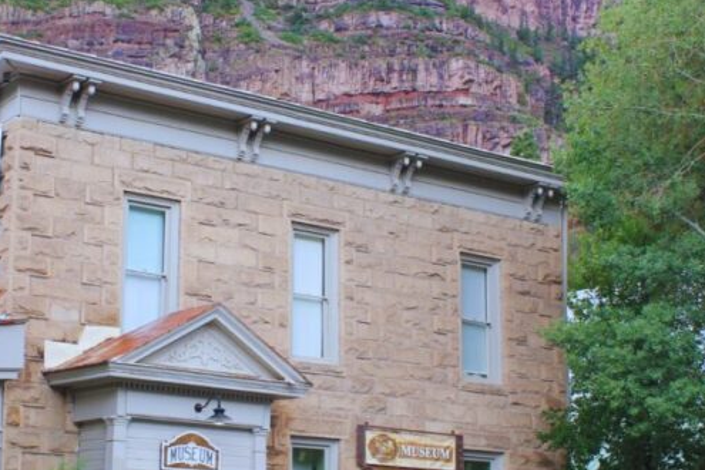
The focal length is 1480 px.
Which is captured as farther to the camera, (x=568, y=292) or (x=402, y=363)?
(x=568, y=292)

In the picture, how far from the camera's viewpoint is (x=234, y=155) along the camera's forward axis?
21.6 metres

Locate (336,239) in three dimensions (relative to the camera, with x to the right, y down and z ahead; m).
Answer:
(-0.24, 0.08, 22.68)

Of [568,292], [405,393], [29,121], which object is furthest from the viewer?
[568,292]

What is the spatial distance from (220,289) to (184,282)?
632mm

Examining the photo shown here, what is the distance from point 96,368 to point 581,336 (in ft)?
26.1

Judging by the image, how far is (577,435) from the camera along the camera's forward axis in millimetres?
24123

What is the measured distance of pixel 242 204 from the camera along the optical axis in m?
21.6

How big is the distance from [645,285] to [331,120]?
17.9 feet

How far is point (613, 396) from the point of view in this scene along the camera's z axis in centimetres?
2219

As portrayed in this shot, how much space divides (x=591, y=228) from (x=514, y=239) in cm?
134

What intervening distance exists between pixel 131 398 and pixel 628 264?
328 inches

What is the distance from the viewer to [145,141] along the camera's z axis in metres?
20.6

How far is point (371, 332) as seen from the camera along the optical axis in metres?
22.6

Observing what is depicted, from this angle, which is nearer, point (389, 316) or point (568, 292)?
point (389, 316)

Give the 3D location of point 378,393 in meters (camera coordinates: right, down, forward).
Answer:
(0.38, 2.40, 22.52)

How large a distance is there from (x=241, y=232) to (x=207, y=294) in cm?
115

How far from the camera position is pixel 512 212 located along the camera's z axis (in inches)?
992

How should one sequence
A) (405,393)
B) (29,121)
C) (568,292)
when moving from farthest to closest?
1. (568,292)
2. (405,393)
3. (29,121)

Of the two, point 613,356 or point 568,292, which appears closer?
point 613,356

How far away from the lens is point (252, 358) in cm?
1989

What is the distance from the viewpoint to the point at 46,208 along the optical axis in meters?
19.4

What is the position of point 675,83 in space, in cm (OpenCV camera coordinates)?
(480, -226, 2251)
